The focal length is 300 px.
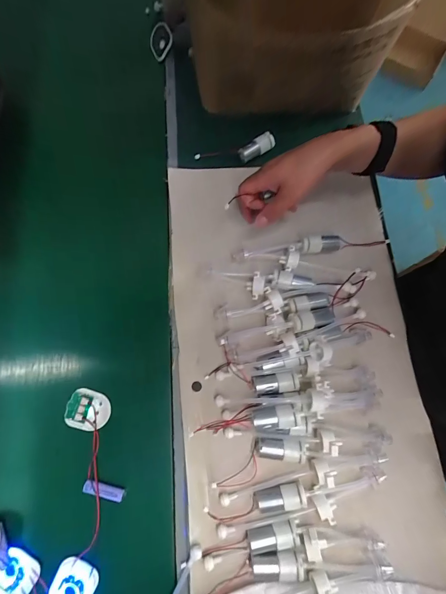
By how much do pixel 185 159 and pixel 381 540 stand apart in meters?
0.590

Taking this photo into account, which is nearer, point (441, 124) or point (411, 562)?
point (411, 562)

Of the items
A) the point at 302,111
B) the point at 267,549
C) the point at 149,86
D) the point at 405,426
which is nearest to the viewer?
the point at 267,549

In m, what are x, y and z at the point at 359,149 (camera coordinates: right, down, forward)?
(0.179, -0.193, 0.393)

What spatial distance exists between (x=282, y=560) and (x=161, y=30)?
837 mm

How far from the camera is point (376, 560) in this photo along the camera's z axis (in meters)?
0.355

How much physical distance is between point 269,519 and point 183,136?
0.567 meters

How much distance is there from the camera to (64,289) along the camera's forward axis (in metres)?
0.743

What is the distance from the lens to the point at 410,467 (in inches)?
15.28

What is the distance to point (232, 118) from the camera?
49.2 centimetres

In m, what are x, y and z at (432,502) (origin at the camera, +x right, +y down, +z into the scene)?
(0.266, 0.261, 0.380)

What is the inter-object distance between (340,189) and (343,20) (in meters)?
0.208

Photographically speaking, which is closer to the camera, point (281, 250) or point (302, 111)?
point (281, 250)

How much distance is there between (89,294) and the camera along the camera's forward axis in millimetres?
788

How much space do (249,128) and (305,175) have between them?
0.191m

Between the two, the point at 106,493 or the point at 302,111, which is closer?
the point at 106,493

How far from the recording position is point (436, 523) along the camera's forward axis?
0.377 m

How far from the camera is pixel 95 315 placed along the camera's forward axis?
2.647 feet

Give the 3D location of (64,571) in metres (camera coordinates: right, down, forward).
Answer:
(-0.189, 0.328, 0.358)

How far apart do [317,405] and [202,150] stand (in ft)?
1.390

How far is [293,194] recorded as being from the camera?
0.407 metres

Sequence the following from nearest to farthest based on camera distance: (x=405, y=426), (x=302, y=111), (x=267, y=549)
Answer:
(x=267, y=549)
(x=405, y=426)
(x=302, y=111)

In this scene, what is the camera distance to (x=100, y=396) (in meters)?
0.417
